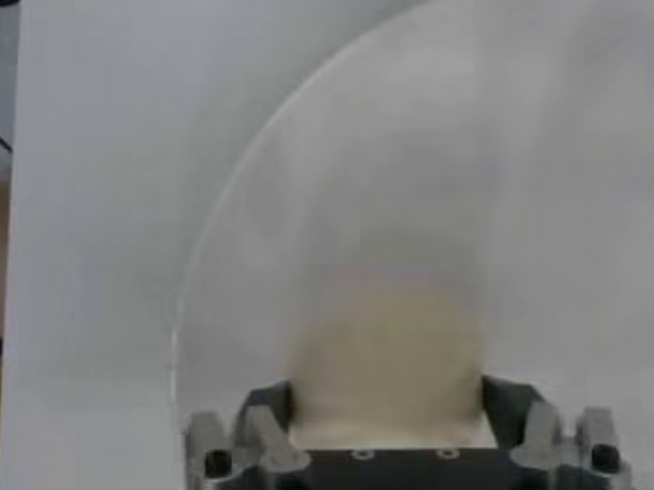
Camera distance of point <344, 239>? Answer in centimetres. Approximately 22.8 cm
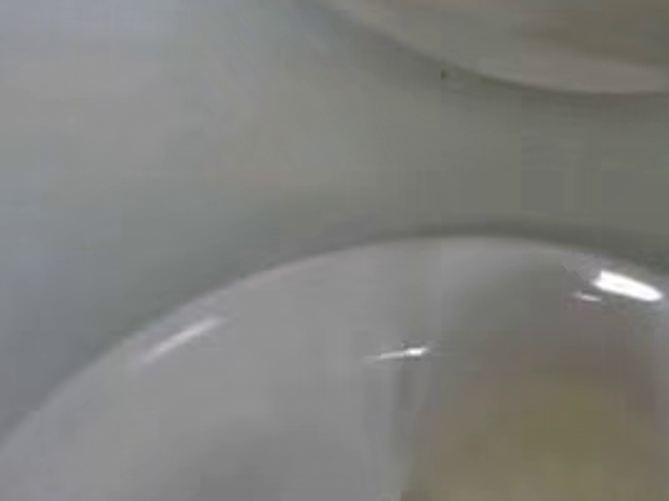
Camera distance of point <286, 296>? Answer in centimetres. Approximately 22.3 cm
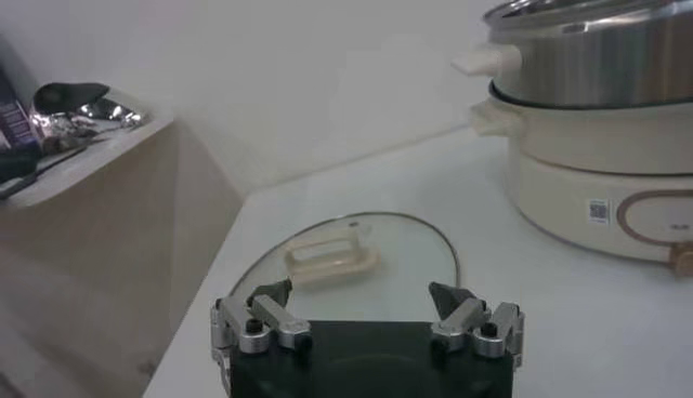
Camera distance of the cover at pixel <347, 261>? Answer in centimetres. Approximately 39.1 cm
